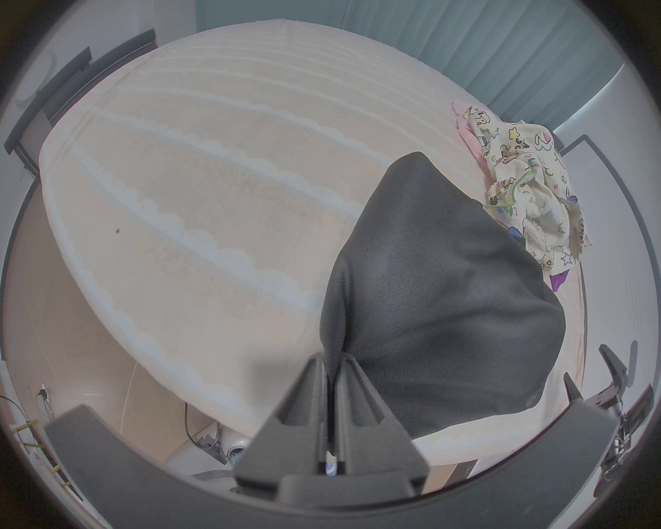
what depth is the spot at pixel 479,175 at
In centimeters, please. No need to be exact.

21 cm

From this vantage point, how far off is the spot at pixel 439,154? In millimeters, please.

192 mm

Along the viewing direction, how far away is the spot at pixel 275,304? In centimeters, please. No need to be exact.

10 cm

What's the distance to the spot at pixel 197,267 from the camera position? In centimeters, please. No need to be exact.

9 cm

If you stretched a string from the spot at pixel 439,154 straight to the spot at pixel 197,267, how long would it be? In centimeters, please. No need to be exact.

29 cm

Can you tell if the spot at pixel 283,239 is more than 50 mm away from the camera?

yes

